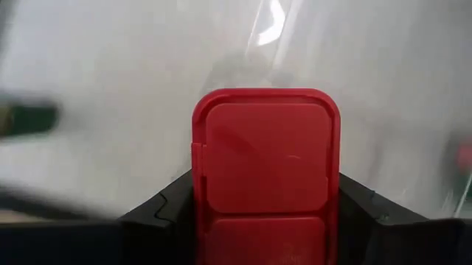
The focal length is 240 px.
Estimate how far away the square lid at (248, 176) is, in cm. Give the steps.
Real size: about 4.6 cm
Edges: (192, 176), (338, 176)
Apparent size = 338 - 192 = 146 px
Distance from the camera = focal length * real size / apparent size = 240 * 4.6 / 146 = 7.6 cm
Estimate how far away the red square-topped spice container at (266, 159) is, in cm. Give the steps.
Real size: about 4.6 cm
Edges: (192, 176), (338, 176)
Apparent size = 338 - 192 = 146 px
Distance from the camera = focal length * real size / apparent size = 240 * 4.6 / 146 = 7.6 cm
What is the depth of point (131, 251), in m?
0.042
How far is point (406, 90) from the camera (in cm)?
31.9
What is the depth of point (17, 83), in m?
0.288
